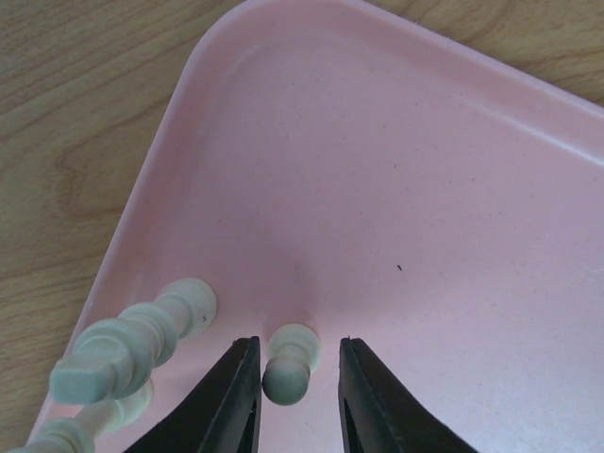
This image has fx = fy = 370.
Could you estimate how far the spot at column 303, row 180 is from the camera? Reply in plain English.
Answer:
About 112 millimeters from the camera.
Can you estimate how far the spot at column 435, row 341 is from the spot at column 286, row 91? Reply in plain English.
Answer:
Around 88 millimeters.
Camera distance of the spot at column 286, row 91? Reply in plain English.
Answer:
It's about 110 millimeters away.
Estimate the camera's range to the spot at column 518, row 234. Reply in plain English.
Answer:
Depth: 107 millimeters.
